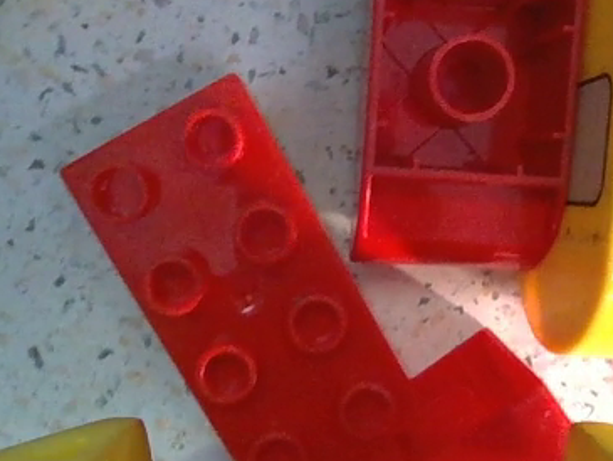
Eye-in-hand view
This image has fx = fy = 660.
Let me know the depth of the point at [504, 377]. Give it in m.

0.10

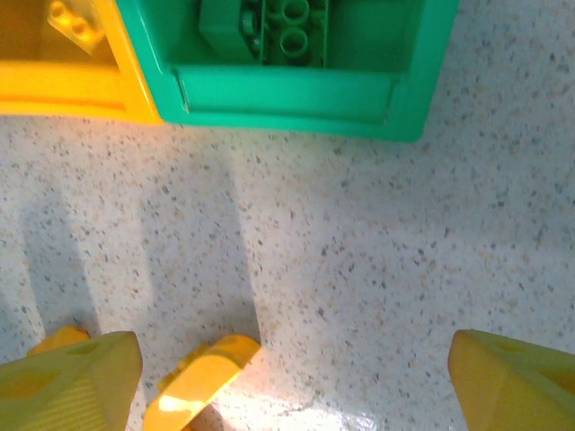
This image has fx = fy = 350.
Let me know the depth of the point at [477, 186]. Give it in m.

0.17

